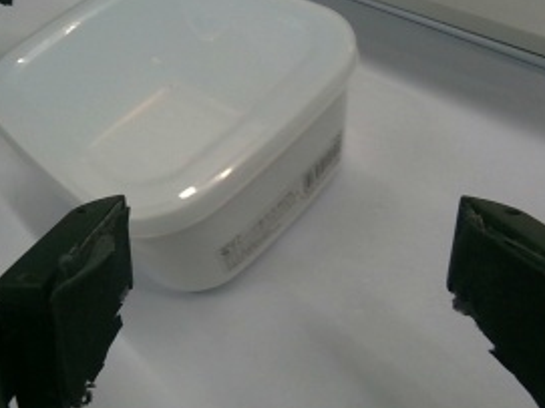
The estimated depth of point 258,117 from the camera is 14 centimetres.
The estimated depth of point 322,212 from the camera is 19 centimetres.
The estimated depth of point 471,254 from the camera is 9 centimetres.
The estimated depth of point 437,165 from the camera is 20 centimetres.
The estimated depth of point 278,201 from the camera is 17 centimetres.
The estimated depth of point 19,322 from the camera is 6 centimetres.
